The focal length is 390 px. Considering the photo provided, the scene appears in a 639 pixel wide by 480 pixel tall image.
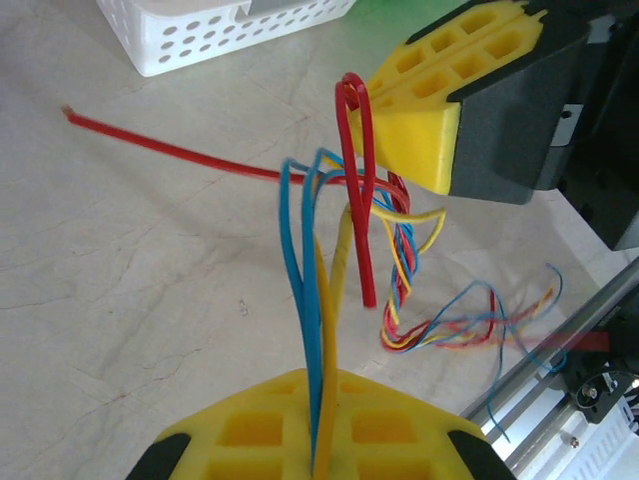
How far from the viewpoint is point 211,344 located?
259mm

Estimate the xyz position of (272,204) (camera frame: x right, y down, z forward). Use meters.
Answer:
(-0.031, -0.027, 0.293)

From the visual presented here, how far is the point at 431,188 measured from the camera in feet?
0.434

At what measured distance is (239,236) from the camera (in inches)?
10.99

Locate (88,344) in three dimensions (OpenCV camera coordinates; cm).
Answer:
(-13.4, 6.1, 23.1)

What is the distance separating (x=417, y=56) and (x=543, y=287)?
0.348 meters

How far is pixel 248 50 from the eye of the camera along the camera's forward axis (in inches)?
12.07

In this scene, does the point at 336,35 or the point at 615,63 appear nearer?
the point at 615,63

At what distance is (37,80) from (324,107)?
7.92 inches

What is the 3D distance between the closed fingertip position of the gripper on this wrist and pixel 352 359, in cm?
21.5

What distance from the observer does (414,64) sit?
13.9 centimetres

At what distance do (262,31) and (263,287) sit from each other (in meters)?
0.189

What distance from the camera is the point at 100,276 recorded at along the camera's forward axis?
0.784ft

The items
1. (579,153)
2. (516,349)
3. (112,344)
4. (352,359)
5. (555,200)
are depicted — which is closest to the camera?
(579,153)

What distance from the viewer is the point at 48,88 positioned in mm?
244

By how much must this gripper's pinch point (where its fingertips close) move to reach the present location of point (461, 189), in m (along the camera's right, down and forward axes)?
(0.049, -0.053, 0.040)

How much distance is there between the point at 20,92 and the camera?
23.8 cm

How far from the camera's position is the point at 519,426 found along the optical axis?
1.165 feet

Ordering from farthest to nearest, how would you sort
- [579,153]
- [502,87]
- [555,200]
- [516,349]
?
1. [555,200]
2. [516,349]
3. [579,153]
4. [502,87]

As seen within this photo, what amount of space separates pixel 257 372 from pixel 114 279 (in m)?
0.111

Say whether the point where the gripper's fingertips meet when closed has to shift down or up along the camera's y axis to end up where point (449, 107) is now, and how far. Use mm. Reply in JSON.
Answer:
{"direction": "up", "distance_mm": 73}

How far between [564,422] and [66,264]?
1.479 ft

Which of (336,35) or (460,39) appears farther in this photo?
(336,35)

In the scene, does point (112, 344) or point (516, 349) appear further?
point (516, 349)

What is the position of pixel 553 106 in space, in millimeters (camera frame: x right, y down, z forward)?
(70, -39, 113)

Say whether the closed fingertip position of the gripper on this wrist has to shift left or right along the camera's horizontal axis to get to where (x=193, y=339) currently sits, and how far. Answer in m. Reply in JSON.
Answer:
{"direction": "left", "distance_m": 0.079}

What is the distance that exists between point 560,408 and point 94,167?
1.499 ft
